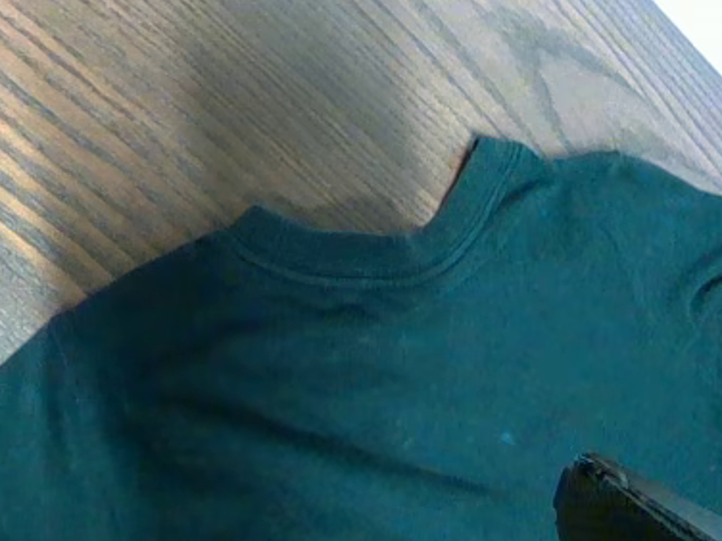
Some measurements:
Current distance from fingertips to the fabric located at x=273, y=438? Answer in a sentence. -> Measured from the fingertips, the fabric located at x=273, y=438 is 15.8 cm away.
can u tell if the sleeve located at x=721, y=265 is left or right of gripper
Answer in a sentence. -> Measured against the claw, the sleeve located at x=721, y=265 lies right.
